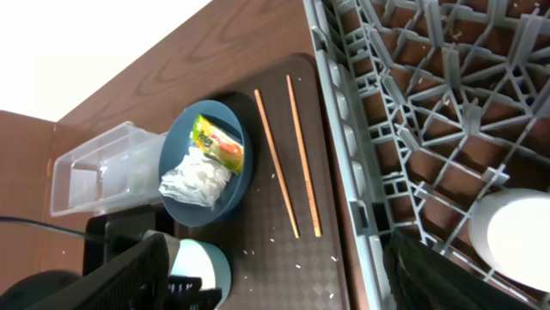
- So is the bowl near (202, 267) left of the fingers, or right of them?
= left
- Along the gripper's pointing direction, would the bowl near (202, 267) lie beyond a 60 centimeters advance?
= No.
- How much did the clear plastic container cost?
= Can't tell from the photo.
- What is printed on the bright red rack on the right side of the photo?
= The rack on the right is grey, not bright red.
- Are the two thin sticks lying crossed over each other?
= No, the two sticks lie side by side without crossing.
